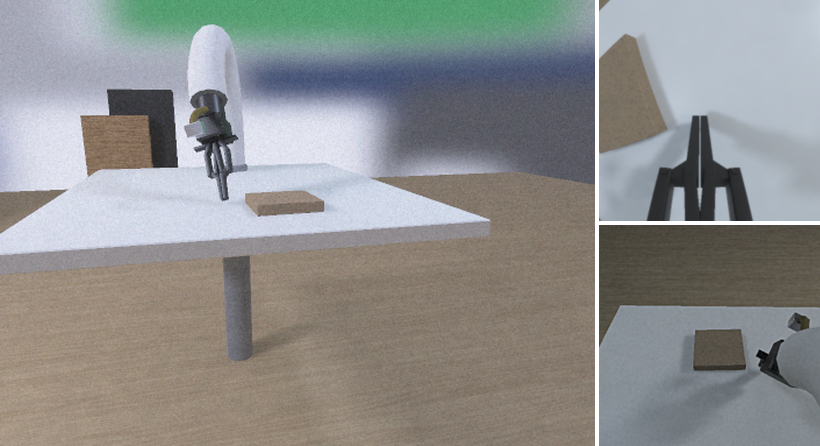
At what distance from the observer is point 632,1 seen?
0.14 m

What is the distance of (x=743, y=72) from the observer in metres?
0.12

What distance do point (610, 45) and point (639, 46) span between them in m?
0.06

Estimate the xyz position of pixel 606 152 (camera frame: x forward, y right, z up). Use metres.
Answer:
(0.183, -0.162, -0.074)

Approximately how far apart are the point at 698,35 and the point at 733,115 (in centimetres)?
8.5

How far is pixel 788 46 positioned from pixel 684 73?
0.342ft

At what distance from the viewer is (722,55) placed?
12.5 centimetres

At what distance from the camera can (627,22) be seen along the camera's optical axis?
0.14m

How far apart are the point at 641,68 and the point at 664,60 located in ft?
0.09

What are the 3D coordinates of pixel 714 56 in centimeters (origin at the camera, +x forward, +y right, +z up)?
(12.7, 0.5, 5.0)

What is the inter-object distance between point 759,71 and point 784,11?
7.1 cm

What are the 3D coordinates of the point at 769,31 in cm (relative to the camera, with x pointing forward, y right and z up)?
(11.2, 5.8, 7.2)

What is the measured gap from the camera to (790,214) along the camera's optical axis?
0.13 metres

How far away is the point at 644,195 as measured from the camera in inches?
6.89

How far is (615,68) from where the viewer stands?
13.2cm

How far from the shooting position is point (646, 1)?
13.5 centimetres

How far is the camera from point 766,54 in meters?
0.12
